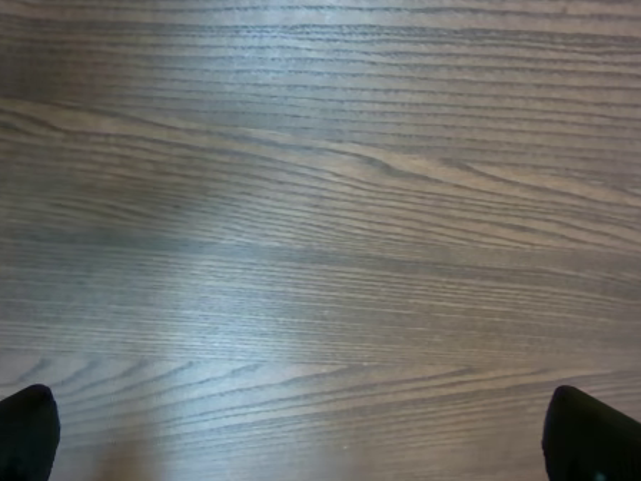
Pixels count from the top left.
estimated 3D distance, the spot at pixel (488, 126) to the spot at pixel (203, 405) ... 279 mm
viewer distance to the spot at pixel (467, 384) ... 396 mm
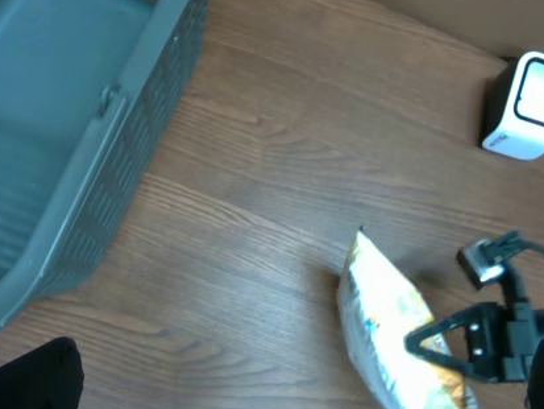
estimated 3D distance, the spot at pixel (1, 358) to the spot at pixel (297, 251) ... 335 mm
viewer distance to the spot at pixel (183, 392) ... 471 mm
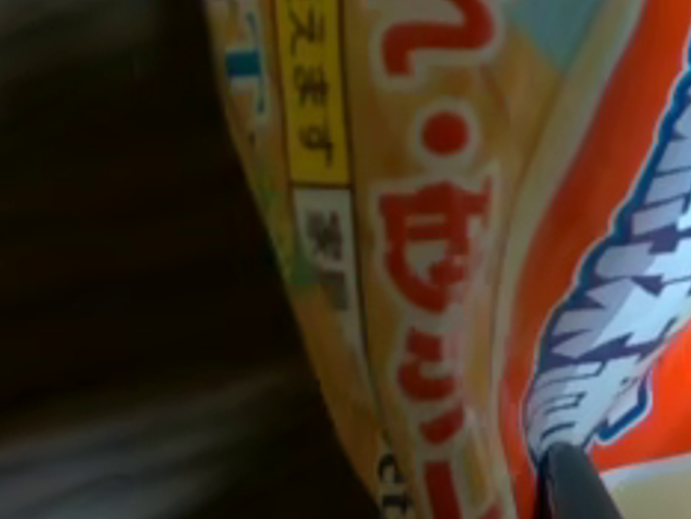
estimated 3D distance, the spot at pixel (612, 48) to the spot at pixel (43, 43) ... 61 mm
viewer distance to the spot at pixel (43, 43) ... 104 mm
